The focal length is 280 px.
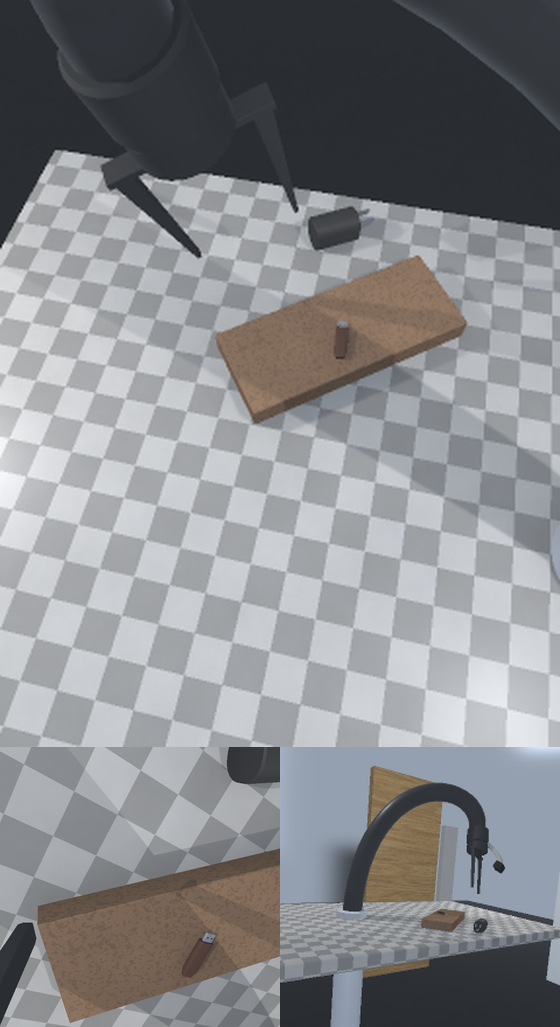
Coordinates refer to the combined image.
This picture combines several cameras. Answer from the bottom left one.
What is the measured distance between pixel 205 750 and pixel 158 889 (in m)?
0.091

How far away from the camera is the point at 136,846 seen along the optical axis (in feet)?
0.625

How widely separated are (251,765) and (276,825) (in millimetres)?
71

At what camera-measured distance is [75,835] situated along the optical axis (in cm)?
17.5

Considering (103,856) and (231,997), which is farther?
(231,997)

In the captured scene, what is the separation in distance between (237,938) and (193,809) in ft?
0.339

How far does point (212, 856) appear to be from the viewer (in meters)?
0.212

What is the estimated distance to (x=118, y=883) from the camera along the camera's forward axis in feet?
0.650

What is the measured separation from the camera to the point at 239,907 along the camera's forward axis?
0.679ft

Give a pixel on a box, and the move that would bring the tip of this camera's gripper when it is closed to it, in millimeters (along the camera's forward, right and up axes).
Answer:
(167, 923), offset (101, 10, -9)

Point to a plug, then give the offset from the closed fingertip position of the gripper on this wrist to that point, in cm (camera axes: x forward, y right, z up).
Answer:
[271,765], offset (6.4, 6.2, 8.1)

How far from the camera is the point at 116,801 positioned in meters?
0.174

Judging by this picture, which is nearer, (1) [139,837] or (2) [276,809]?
(1) [139,837]

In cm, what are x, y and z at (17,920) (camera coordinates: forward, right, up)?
(18.7, -8.2, -2.2)

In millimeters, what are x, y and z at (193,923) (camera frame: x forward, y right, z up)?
(201, 38, -25)

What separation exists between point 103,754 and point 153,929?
0.113 meters

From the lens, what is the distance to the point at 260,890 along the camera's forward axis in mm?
206

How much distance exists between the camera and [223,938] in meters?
0.216
